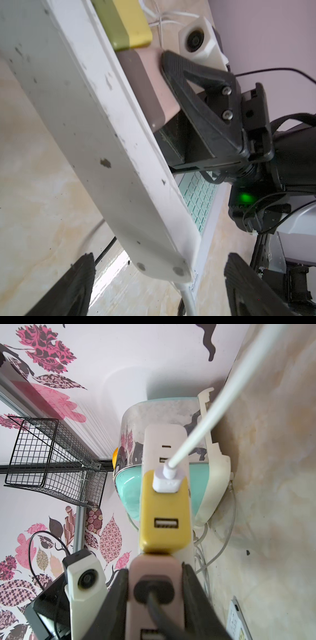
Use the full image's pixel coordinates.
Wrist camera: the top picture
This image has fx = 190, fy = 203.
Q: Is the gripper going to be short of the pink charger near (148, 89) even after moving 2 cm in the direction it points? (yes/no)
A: Yes.
